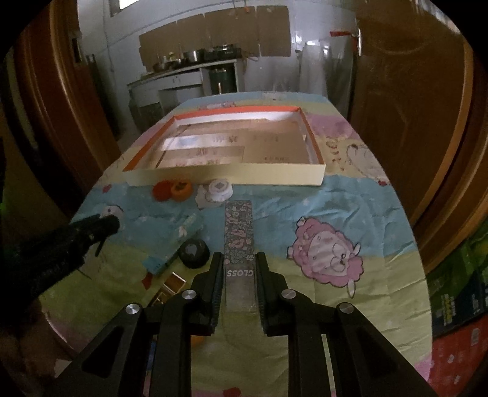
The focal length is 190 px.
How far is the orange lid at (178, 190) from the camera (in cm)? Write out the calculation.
True size ≈ 3.1 cm
Edges: (170, 192), (193, 189)
Apparent size = √((193 - 170)² + (192 - 189)²) = 23 px
Depth = focal length × true size / apparent size = 190 × 3.1 / 23 = 25.6 cm
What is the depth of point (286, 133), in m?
0.32
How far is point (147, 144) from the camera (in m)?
0.32
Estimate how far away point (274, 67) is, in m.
1.58
